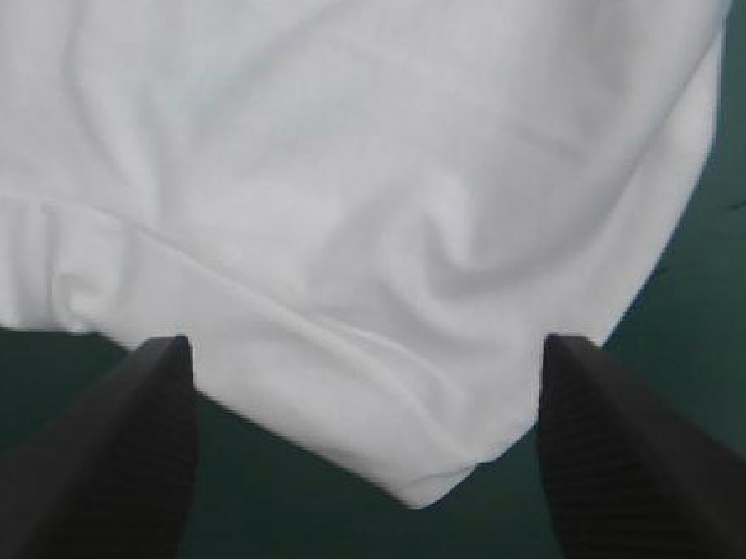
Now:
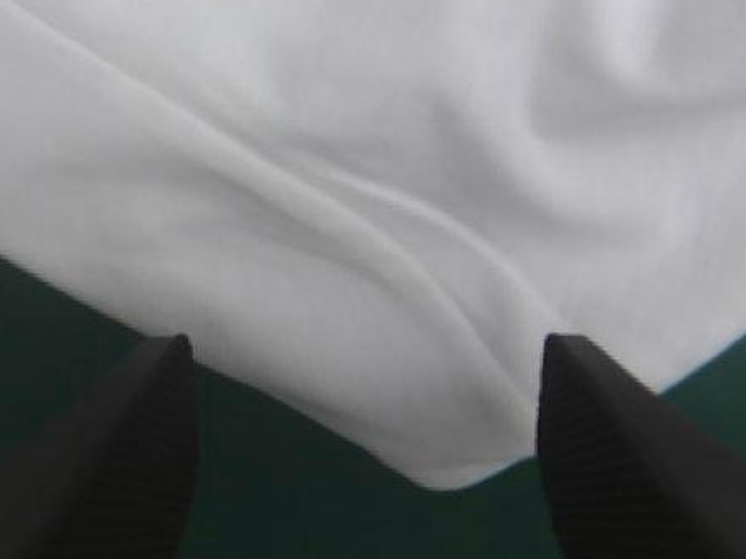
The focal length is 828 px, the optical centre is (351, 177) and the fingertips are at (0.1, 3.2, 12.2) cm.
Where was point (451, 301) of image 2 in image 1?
[410, 392]
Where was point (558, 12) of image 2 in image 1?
[430, 240]
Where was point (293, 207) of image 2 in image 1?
[323, 345]
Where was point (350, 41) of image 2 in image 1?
[339, 259]
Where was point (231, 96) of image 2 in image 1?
[290, 291]
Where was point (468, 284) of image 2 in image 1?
[418, 382]
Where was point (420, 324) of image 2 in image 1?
[396, 405]
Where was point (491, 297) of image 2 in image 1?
[430, 389]
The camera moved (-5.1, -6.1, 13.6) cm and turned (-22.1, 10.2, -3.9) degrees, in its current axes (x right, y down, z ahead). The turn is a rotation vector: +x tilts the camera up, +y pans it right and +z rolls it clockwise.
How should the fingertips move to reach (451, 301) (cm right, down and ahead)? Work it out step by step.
In image 1: (410, 392)
Lens distortion: small
Corrected for the turn = (410, 392) rotated by (22.1, -10.2, 3.9) degrees = (257, 65)
Parallax in y = 65 - 301 = -236 px
Pixels from centre = 65 - 177 = -112 px
Depth = (focal length * move down - pixels from centre * move ahead) / parallax = (828 * (-6.1) - (-112) * 13.6) / (-236) = (-5050.8 - (-1523.2)) / (-236) = -3527.6 / (-236) = 14.9 cm
Right of the camera = (x - centre x) * depth / focal length = (451 - 351) * 14.9 / 828 = 1.8 cm
Down from the camera = (y - centre y) * depth / focal length = (301 - 177) * 14.9 / 828 = 2.2 cm
Offset = (right, down, depth) - fingertips = (1.8, 2.2, 14.9) - (0.1, 3.2, 12.2) = (1.7, -1.0, 2.7) cm
Between the fingers? no
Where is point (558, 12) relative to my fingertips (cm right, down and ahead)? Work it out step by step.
In image 1: (430, 240)
Lens distortion: small
Corrected for the turn = (430, 240) rotated by (22.1, -10.2, 3.9) degrees = (287, -88)
Parallax in x = 287 - 558 = -271 px
Pixels from centre = 287 - 351 = -64 px
Depth = (focal length * move right - pixels from centre * move ahead) / parallax = (828 * (-5.1) - (-64) * 13.6) / (-271) = (-4222.8 - (-870.4)) / (-271) = -3352.4 / (-271) = 12.4 cm
Right of the camera = (x - centre x) * depth / focal length = (558 - 351) * 12.4 / 828 = 3.1 cm
Down from the camera = (y - centre y) * depth / focal length = (12 - 177) * 12.4 / 828 = -2.5 cm
Offset = (right, down, depth) - fingertips = (3.1, -2.5, 12.4) - (0.1, 3.2, 12.2) = (3.0, -5.7, 0.2) cm
Between the fingers? no
